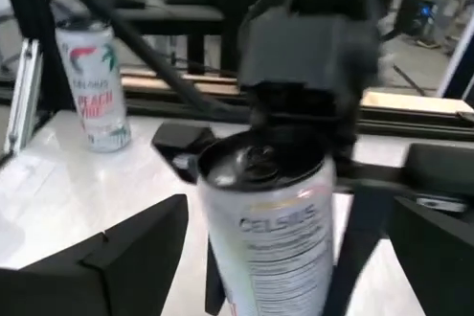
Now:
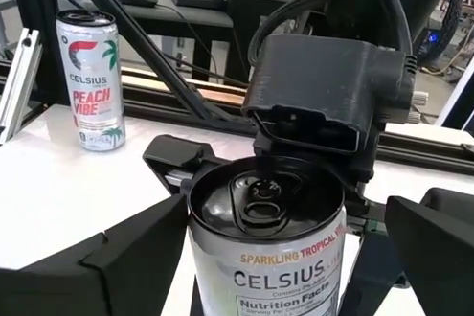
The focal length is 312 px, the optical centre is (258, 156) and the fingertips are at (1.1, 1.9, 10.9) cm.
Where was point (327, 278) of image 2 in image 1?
[319, 221]
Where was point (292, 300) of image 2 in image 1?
[291, 240]
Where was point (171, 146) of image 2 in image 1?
[176, 129]
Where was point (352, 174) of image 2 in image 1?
[338, 139]
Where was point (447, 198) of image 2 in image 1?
[425, 150]
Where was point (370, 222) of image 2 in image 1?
[359, 181]
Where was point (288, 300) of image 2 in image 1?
[287, 240]
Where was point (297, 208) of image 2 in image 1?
[288, 168]
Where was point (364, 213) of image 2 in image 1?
[353, 173]
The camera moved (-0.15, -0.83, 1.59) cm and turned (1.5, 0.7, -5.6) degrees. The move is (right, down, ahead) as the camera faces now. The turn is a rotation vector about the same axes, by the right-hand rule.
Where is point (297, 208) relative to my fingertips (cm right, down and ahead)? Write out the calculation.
Same point in image 1: (288, 168)
Lens distortion: small
Without the rotation = (288, 168) rotated by (-1.5, -0.7, 5.6) degrees = (282, 179)
Shift in y = 179 - 208 = -29 px
Pixels from centre = 179 - 156 = 23 px
Depth = (focal length * move down - pixels from centre * move ahead) / shift = (312 * (-0.83) - 23 * 1.59) / (-29) = (-258.96 - 36.57) / (-29) = -295.53 / (-29) = 10.2 cm
Right of the camera = (x - centre x) * depth / focal length = (297 - 258) * 10.2 / 312 = 1.3 cm
Down from the camera = (y - centre y) * depth / focal length = (208 - 156) * 10.2 / 312 = 1.7 cm
Offset = (right, down, depth) - fingertips = (1.3, 1.7, 10.2) - (1.1, 1.9, 10.9) = (0.2, -0.2, -0.7) cm
Would the fingertips close on that exact spot? yes
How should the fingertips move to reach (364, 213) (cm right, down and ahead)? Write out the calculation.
Same point in image 1: (353, 173)
Lens distortion: small
Without the rotation = (353, 173) rotated by (-1.5, -0.7, 5.6) degrees = (347, 190)
Shift in y = 190 - 213 = -23 px
Pixels from centre = 190 - 156 = 34 px
Depth = (focal length * move down - pixels from centre * move ahead) / shift = (312 * (-0.83) - 34 * 1.59) / (-23) = (-258.96 - 54.06) / (-23) = -313.02 / (-23) = 13.6 cm
Right of the camera = (x - centre x) * depth / focal length = (364 - 258) * 13.6 / 312 = 4.6 cm
Down from the camera = (y - centre y) * depth / focal length = (213 - 156) * 13.6 / 312 = 2.5 cm
Offset = (right, down, depth) - fingertips = (4.6, 2.5, 13.6) - (1.1, 1.9, 10.9) = (3.5, 0.6, 2.7) cm
Would the fingertips close on that exact spot? no
